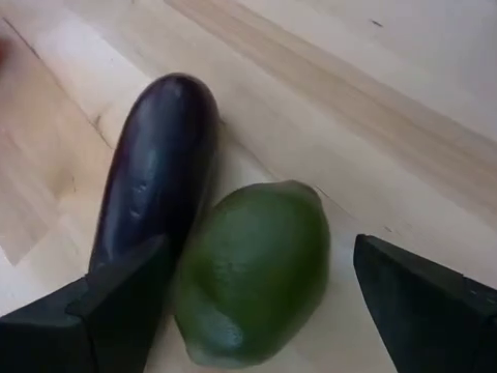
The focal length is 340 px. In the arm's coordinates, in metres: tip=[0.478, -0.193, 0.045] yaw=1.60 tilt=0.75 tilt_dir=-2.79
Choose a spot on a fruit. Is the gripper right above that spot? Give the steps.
Fruit: pixel (251, 271)
Going straight down, the gripper lands at: (263, 248)
Error right in the image ≈ -0.004 m
Error up in the image ≈ -0.008 m
Image right, in the arm's axes = (cos(yaw), sin(yaw)) = (cos(1.60), sin(1.60)) = (-0.029, 1.000)
Image up, in the arm's axes = (-sin(yaw), cos(yaw)) = (-1.000, -0.029)
Move = error right * image right + error up * image up = -0.004 * (-0.029, 1.000) + (-0.008) * (-1.000, -0.029) = (0.008, -0.004) m
Goal = tip + move = (0.478, -0.193) + (0.008, -0.004) = (0.486, -0.197) m
Length of the move = sqrt(0.008^2 + (-0.004)^2) = 0.009 m
Lined up (within 0.02 m)? 0.009 < 0.02, so yes
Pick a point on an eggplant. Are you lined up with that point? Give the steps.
Eggplant: pixel (152, 172)
Going straight down, the gripper lands at: (263, 248)
Error right in the image ≈ -0.048 m
Error up in the image ≈ 0.035 m
Image right, in the arm's axes = (cos(yaw), sin(yaw)) = (cos(1.60), sin(1.60)) = (-0.029, 1.000)
Image up, in the arm's axes = (-sin(yaw), cos(yaw)) = (-1.000, -0.029)
Move = error right * image right + error up * image up = -0.048 * (-0.029, 1.000) + 0.035 * (-1.000, -0.029) = (-0.034, -0.049) m
Goal = tip + move = (0.478, -0.193) + (-0.034, -0.049) = (0.444, -0.242) m
Length of the move = sqrt((-0.034)^2 + (-0.049)^2) = 0.060 m
Lined up (within 0.02 m)? 0.060 >= 0.02, so no
